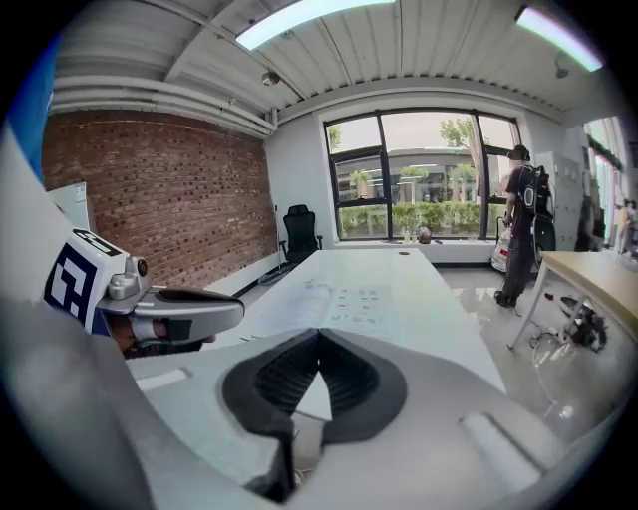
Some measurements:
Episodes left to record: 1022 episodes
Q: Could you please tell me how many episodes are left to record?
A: There are 1022 episodes left to record.
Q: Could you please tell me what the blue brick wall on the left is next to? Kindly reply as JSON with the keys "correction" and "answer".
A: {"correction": "The brick wall is reddish-brown, not blue.", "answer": "It is next to a white wall section, near a black office chair."}
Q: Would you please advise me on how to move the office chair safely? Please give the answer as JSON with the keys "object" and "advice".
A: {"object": "office chair", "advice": "Hold it firmly by the backrest, push it slowly, and keep the path clear of cables and table legs."}
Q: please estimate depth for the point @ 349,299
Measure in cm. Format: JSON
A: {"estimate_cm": 41}
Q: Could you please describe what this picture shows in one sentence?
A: A wide-angle view from a gripper shows a room with a white table, a brick wall, a large window, and a person wearing a backpack standing off to the right.
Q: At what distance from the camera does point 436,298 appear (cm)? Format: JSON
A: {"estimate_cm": 35}
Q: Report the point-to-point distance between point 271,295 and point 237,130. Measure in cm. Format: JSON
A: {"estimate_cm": 275}
